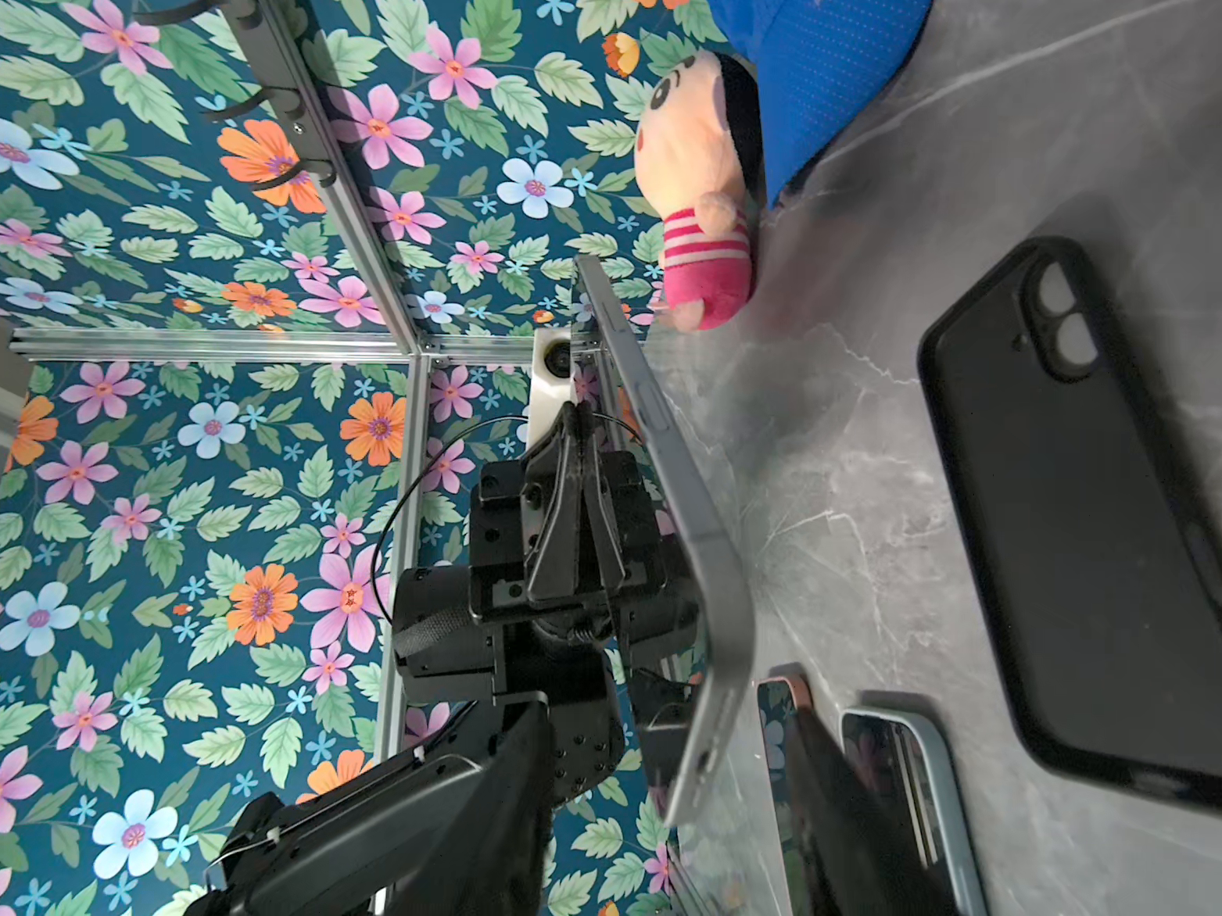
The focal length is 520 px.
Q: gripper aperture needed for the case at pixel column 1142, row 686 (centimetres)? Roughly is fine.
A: 8
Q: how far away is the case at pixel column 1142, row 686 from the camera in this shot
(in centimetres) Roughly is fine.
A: 15
